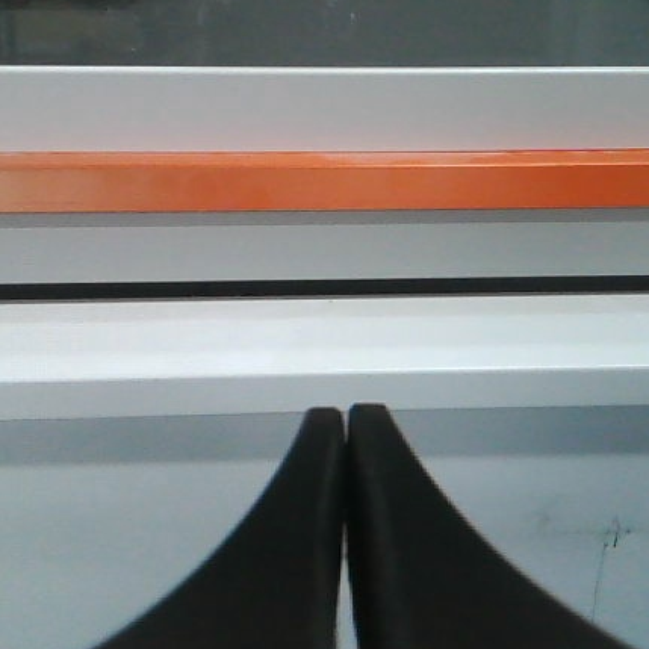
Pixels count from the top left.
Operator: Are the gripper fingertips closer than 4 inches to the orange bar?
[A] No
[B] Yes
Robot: A
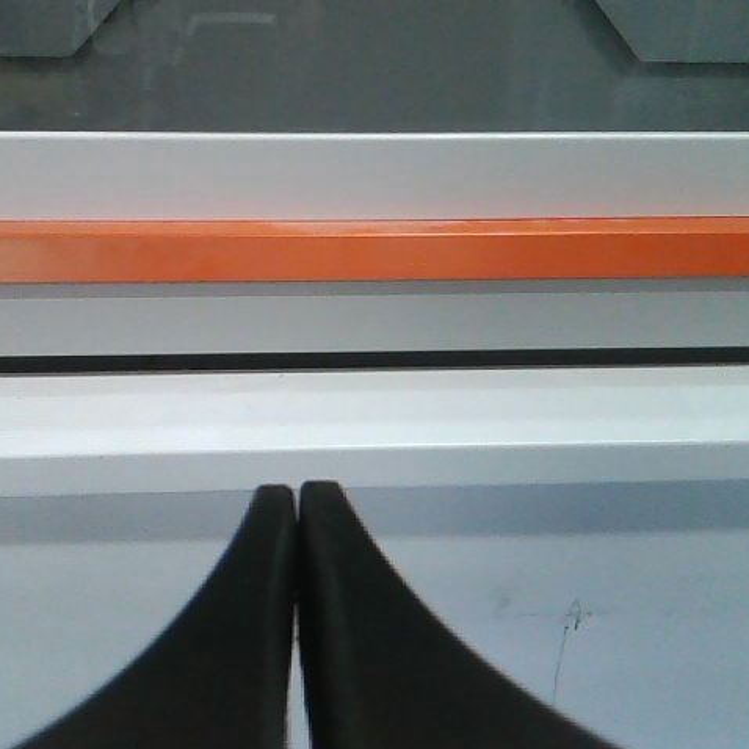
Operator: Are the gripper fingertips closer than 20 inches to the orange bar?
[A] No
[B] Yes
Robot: B
